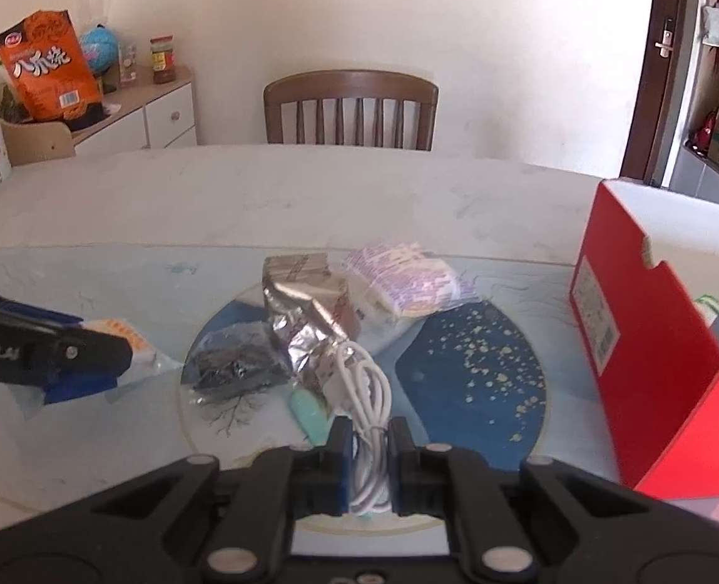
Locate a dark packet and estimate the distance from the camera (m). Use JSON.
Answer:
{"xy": [233, 366], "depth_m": 0.277}

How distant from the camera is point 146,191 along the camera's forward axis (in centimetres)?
54.4

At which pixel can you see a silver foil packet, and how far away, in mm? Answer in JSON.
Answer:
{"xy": [308, 310], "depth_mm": 278}

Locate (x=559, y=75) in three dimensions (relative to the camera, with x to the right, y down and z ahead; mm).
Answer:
(552, -614, 1121)

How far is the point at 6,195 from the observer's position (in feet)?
1.915

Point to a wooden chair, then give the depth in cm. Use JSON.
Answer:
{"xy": [351, 85], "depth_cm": 113.0}

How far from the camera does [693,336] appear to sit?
178 millimetres

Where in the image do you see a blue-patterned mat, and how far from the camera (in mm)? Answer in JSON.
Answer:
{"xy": [477, 366], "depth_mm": 306}

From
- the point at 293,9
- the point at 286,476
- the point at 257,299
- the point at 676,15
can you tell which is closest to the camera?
the point at 286,476

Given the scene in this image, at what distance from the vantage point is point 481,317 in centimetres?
34.9

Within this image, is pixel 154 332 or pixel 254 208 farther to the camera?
pixel 254 208

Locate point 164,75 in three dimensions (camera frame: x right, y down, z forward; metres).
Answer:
(-0.542, -0.607, 1.120)

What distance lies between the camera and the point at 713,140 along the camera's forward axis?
2059 mm

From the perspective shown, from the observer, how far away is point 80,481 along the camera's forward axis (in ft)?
0.712

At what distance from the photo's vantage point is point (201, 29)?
1.112 m

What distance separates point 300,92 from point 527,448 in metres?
1.078

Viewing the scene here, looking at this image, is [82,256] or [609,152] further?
[609,152]

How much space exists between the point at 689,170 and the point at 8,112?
129.11 inches

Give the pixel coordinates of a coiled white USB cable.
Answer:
(364, 391)

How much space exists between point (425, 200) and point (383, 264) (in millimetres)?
214

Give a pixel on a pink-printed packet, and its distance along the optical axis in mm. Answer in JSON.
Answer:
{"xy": [408, 279], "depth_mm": 322}

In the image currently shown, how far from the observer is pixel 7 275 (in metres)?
0.395

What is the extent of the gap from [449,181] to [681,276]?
30.8 cm
